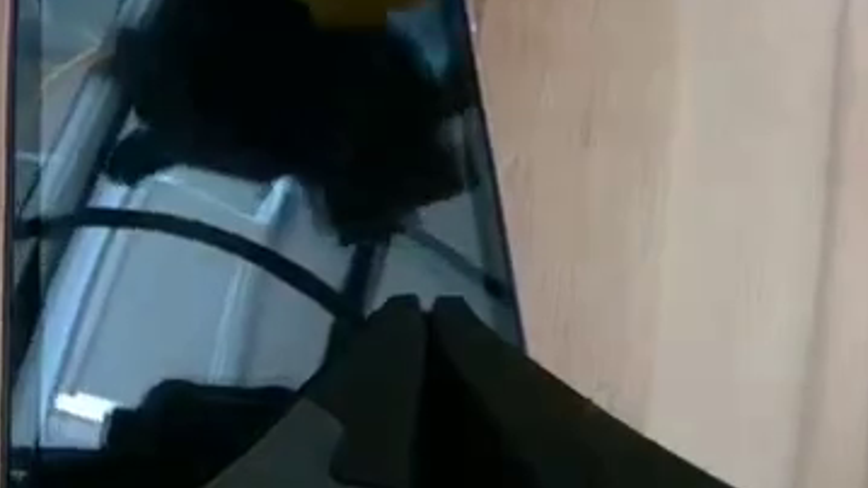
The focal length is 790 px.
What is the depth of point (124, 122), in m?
0.137
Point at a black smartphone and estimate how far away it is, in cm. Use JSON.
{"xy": [255, 192], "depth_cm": 13.6}
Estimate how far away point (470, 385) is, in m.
0.080
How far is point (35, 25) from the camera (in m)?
0.137
